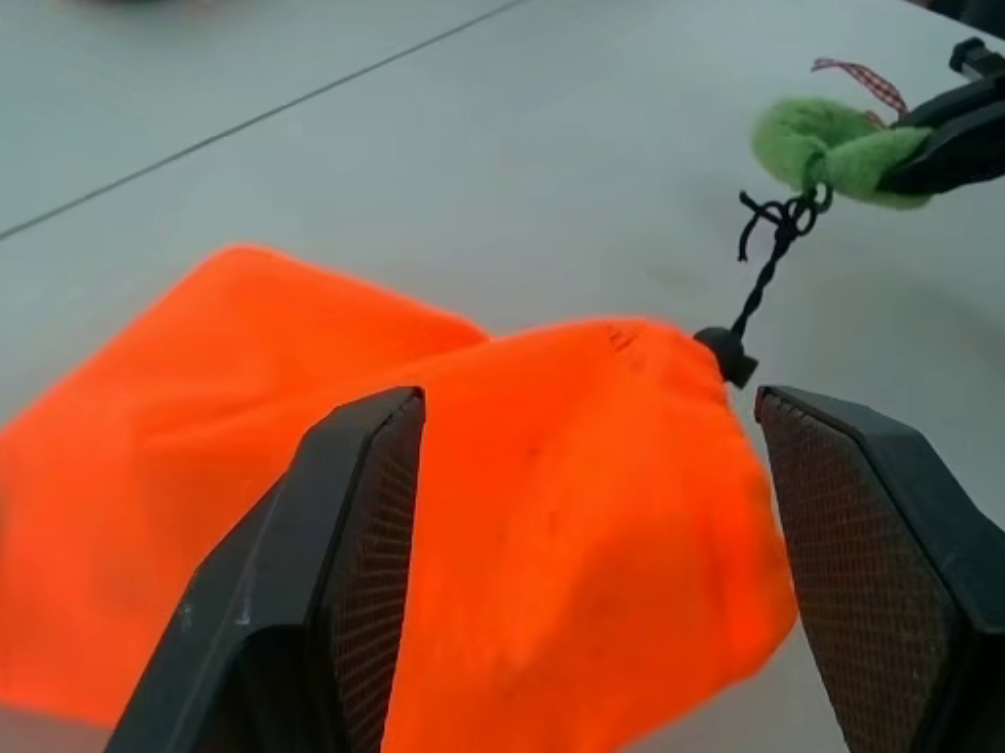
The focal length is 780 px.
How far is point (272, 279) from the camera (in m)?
0.214
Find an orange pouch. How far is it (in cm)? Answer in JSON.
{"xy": [602, 578], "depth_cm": 13.1}
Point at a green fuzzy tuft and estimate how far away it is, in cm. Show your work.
Pixel: (814, 141)
Edge pixels: (754, 134), (901, 161)
Apparent size = √((901 - 754)² + (161 - 134)²) = 149 px
Real size ≈ 5.0 cm
Depth = focal length · real size / apparent size = 780 · 5.0 / 149 = 26.2 cm
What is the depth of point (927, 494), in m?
0.069
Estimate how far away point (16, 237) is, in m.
0.255
